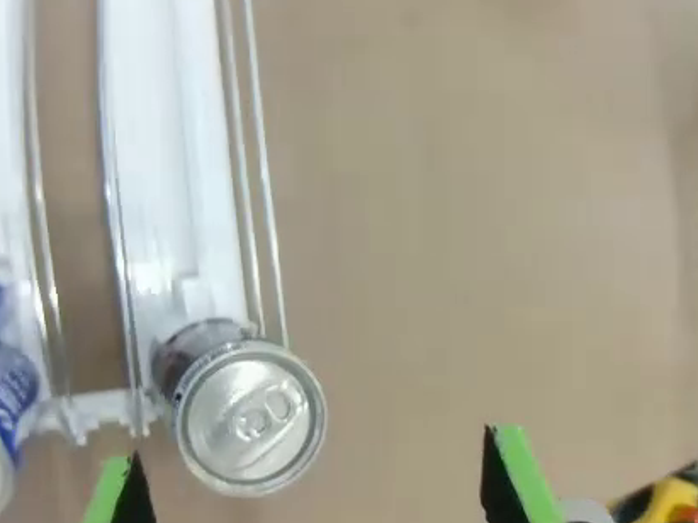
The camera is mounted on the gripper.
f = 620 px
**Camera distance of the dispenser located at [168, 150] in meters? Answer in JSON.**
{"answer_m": 0.335}

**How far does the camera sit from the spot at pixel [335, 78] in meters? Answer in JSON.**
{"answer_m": 0.380}

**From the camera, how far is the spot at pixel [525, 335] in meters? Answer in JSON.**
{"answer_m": 0.432}

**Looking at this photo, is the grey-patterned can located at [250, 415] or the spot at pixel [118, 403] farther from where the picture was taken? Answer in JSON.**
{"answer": "spot at pixel [118, 403]"}

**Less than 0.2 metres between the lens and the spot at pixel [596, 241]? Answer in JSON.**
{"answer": false}

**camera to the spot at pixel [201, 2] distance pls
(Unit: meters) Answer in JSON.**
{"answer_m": 0.344}

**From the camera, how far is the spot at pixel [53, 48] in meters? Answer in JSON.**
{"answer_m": 0.312}

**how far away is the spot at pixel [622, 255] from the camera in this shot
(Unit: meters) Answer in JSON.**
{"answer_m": 0.469}

